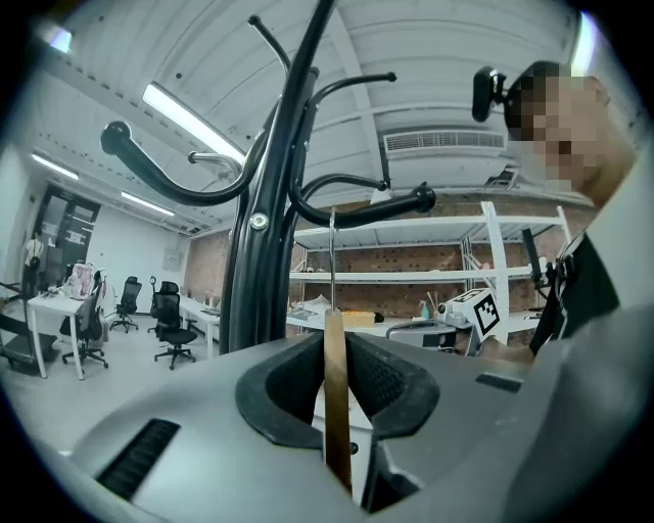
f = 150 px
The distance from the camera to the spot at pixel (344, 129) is 1.31 m.
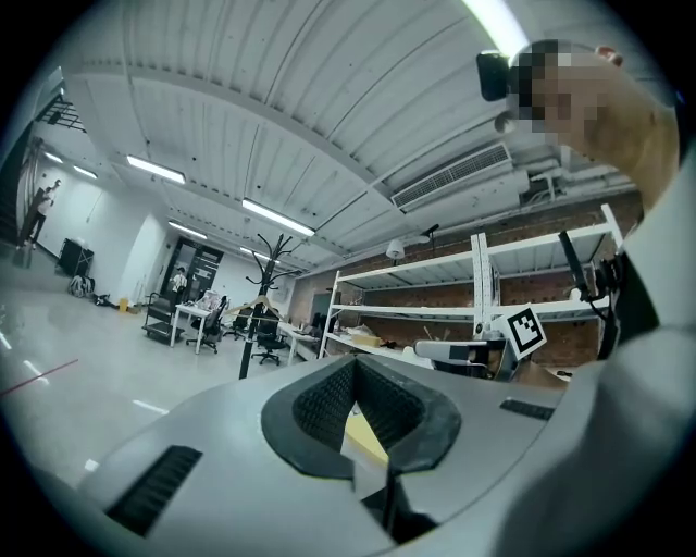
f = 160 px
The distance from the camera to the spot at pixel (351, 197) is 2.18 m.
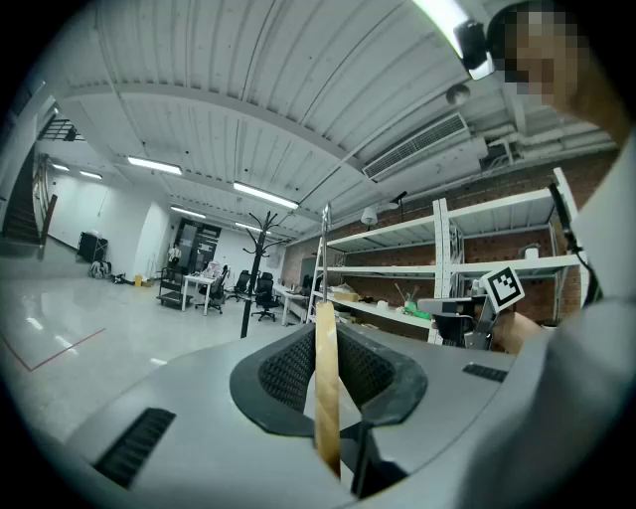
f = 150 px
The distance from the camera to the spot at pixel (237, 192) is 2.88 m.
